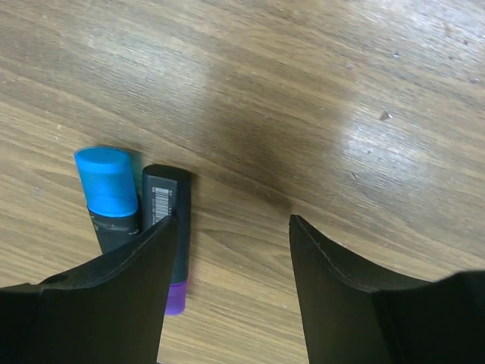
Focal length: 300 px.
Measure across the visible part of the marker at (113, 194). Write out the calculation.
Physical size: about 2.6 cm
Endpoints: (87, 202), (135, 189)
Apparent size = sqrt((135 - 87)^2 + (202 - 189)^2) = 50 px
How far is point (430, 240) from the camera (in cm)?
15.3
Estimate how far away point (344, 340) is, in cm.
6.8
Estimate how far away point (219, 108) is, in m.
0.13
